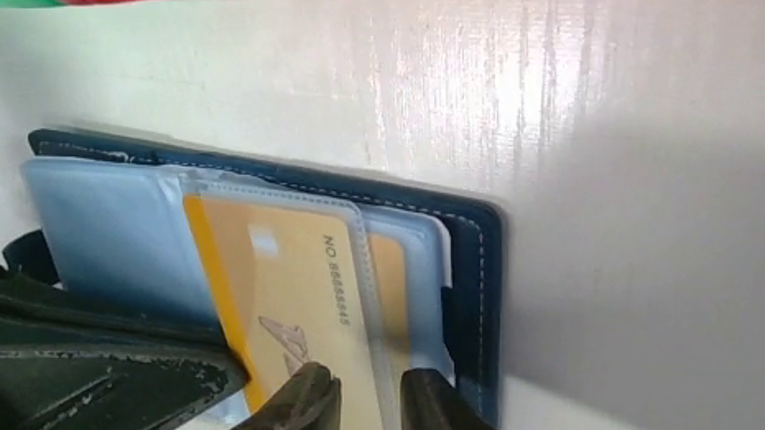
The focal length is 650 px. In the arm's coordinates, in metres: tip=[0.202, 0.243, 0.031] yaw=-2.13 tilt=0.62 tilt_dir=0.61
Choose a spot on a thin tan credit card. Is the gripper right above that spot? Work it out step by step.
Thin tan credit card: pixel (278, 264)
Spot straight below the gripper: (397, 344)
Offset right in the picture ≈ -0.035 m
Offset up in the picture ≈ 0.010 m
Picture right, in the arm's axes = (cos(yaw), sin(yaw)) = (cos(-2.13), sin(-2.13)) = (-0.531, -0.848)
Picture up, in the arm's axes = (-sin(yaw), cos(yaw)) = (0.848, -0.531)
Move = offset right × picture right + offset up × picture up = -0.035 × (-0.531, -0.848) + 0.010 × (0.848, -0.531) = (0.027, 0.024) m
Goal = tip + move = (0.202, 0.243) + (0.027, 0.024) = (0.229, 0.267) m
Distance to move = √(0.027² + 0.024²) = 0.036 m
Lined up (within 0.02 m)? 0.036 ≥ 0.02, so no
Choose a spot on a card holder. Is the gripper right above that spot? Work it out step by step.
Card holder: pixel (472, 223)
Spot straight below the gripper: (397, 344)
Offset right in the picture ≈ 0.014 m
Offset up in the picture ≈ 0.035 m
Picture right, in the arm's axes = (cos(yaw), sin(yaw)) = (cos(-2.13), sin(-2.13)) = (-0.531, -0.848)
Picture up, in the arm's axes = (-sin(yaw), cos(yaw)) = (0.848, -0.531)
Move = offset right × picture right + offset up × picture up = 0.014 × (-0.531, -0.848) + 0.035 × (0.848, -0.531) = (0.022, -0.030) m
Goal = tip + move = (0.202, 0.243) + (0.022, -0.030) = (0.224, 0.213) m
Distance to move = √(0.022² + (-0.030)²) = 0.037 m
Lined up (within 0.02 m)? 0.037 ≥ 0.02, so no
